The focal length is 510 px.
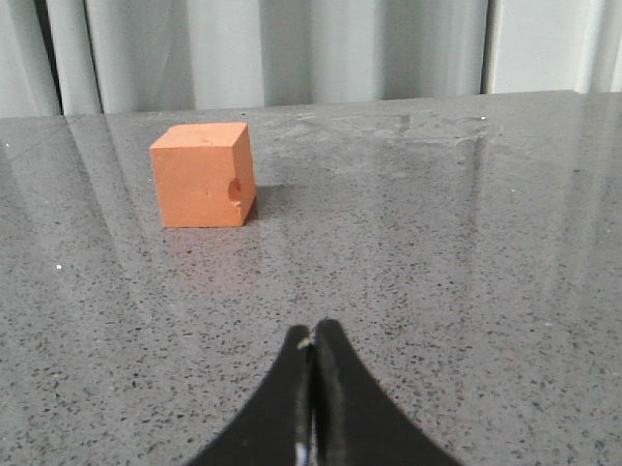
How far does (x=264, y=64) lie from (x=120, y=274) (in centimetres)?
45.3

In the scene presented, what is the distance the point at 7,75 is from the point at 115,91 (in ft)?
0.462

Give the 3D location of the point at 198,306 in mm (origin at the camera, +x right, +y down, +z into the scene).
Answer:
(-63, 41, 287)

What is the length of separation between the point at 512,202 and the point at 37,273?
33.6cm

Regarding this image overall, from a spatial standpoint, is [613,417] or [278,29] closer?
[613,417]

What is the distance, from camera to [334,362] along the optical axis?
9.3 cm

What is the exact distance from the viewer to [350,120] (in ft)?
2.051

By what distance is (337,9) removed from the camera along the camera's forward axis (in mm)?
656

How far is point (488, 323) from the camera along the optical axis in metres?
0.259

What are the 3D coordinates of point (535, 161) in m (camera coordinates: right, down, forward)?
(0.204, -0.066, 0.465)

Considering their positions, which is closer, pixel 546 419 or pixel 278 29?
pixel 546 419

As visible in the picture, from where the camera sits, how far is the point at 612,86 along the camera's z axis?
0.670 metres

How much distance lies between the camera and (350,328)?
0.261 m

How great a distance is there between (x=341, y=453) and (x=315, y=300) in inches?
8.55

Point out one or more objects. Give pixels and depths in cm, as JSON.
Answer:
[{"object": "orange cube", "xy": [203, 174], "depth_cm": 35.9}]

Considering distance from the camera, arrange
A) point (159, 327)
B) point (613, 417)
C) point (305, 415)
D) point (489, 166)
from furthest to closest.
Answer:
point (489, 166), point (159, 327), point (613, 417), point (305, 415)

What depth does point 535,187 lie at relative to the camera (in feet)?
1.343

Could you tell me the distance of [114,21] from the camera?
66.3 centimetres
